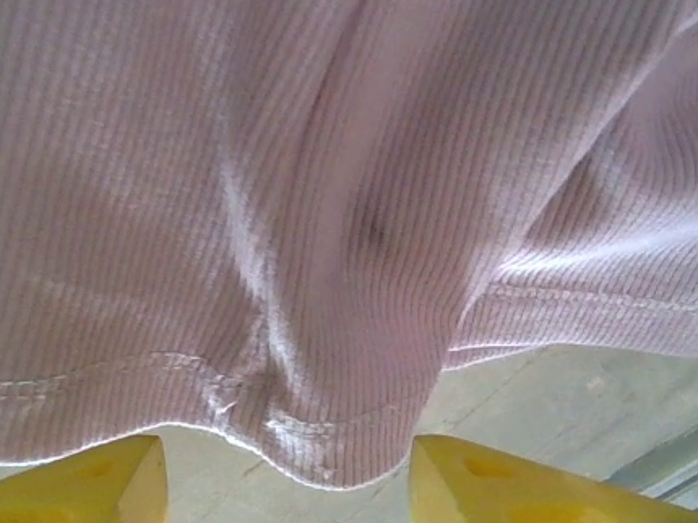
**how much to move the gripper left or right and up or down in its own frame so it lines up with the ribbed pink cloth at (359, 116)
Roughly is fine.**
1 cm to the right, then 4 cm up

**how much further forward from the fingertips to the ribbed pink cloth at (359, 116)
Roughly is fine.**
3 cm

